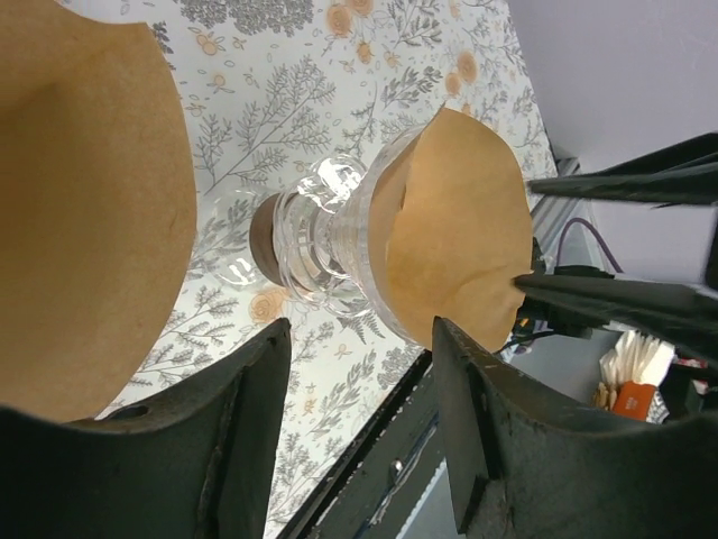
How do the spot at pixel (415, 89) and the spot at pixel (292, 181) compare, which is closer to the camera?
Answer: The spot at pixel (292, 181)
Which of the spot at pixel (554, 405) and the spot at pixel (6, 303) is at the greater distance from the camera?
Answer: The spot at pixel (6, 303)
Need the closer of the spot at pixel (454, 414) and the spot at pixel (212, 155) to the camera.
Answer: The spot at pixel (454, 414)
what is distance of the spot at pixel (95, 258) to the camera
Use mm.
Answer: 112 millimetres
Measure the spot at pixel (212, 155) to the spot at pixel (95, 258), straight line. Use mm.
Answer: 256 millimetres
If you measured straight from the spot at pixel (292, 181) to the spot at pixel (454, 414) with a ruler, what would you get (mm)?
Answer: 320 millimetres
I want to know how far the spot at pixel (415, 89) is from the spot at pixel (6, 303). Use mm.
Answer: 466 millimetres
